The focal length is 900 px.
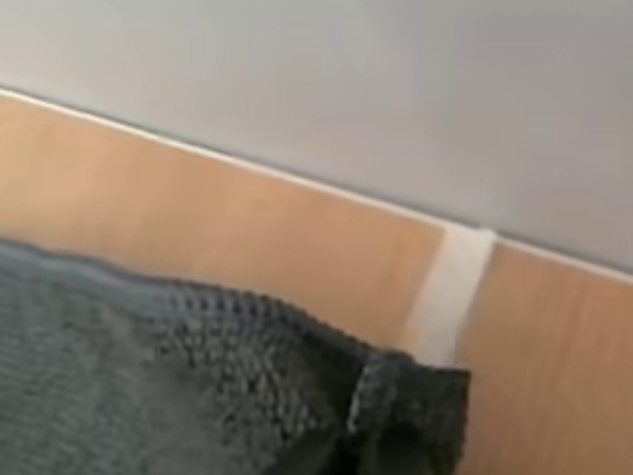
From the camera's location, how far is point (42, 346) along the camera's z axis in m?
0.178

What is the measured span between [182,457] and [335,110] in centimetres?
7.0

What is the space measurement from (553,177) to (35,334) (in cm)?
10.2

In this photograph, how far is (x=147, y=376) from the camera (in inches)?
6.59

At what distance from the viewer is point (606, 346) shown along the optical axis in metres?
0.163

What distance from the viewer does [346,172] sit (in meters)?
0.191

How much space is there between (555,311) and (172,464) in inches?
2.94

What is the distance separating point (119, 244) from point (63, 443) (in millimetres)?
48

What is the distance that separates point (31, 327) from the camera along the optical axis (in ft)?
0.594

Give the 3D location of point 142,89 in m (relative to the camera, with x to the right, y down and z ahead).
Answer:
(-0.036, -0.032, 0.200)

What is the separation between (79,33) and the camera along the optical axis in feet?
0.632

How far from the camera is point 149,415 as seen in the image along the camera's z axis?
16.5cm

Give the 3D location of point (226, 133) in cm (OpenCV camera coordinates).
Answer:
(-1.9, -2.3, 19.9)

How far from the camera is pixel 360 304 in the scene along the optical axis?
0.181m

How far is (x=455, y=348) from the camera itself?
0.564ft

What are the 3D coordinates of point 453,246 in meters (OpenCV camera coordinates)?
(0.028, 0.002, 0.179)

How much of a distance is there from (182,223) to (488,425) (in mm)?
78

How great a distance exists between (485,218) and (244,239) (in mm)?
51
